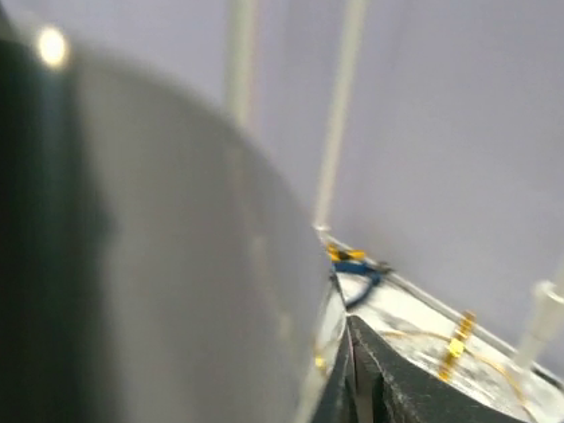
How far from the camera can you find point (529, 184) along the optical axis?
72.3 cm

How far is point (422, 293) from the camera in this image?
0.900 meters

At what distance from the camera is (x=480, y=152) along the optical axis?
764mm

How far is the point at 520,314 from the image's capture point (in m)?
0.784

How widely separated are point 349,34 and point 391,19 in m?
0.071

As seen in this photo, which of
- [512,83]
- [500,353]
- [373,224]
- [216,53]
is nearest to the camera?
[512,83]

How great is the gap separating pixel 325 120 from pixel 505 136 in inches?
12.84

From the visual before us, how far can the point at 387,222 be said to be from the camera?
92.8 centimetres

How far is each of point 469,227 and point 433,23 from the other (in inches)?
11.90

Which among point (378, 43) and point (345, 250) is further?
point (345, 250)

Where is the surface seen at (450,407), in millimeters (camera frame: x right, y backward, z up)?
(26, -78, -30)

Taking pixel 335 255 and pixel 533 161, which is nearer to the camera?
pixel 533 161

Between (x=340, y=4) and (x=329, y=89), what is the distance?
13.5 cm

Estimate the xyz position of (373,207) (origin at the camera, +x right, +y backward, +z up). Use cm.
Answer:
(16.3, -94.1, 0.6)

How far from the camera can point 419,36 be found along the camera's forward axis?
78.6cm

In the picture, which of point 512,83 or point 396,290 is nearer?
point 512,83

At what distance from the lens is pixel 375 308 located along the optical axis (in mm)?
853

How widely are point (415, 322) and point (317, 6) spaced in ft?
1.776

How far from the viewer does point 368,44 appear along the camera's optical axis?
822 mm

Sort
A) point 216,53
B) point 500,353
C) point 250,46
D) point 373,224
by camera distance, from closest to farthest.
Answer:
point 250,46, point 500,353, point 216,53, point 373,224

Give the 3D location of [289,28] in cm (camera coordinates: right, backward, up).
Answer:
(1.3, -95.6, 31.9)

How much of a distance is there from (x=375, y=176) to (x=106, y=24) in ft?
1.575

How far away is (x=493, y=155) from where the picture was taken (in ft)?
2.461
